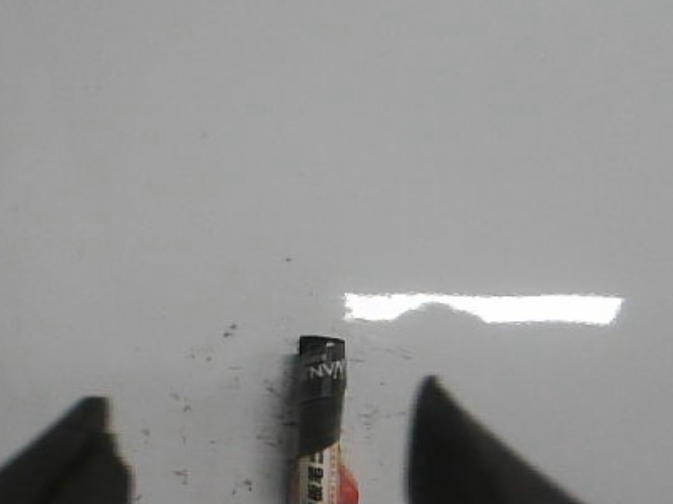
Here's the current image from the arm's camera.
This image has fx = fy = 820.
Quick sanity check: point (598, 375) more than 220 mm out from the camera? Yes.
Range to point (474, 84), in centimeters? 38.4 cm.
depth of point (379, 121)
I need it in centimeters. 38.0 cm.
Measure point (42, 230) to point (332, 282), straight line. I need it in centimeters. 13.4 cm.
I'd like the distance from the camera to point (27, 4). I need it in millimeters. 371 mm.
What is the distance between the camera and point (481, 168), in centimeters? 38.1 cm.
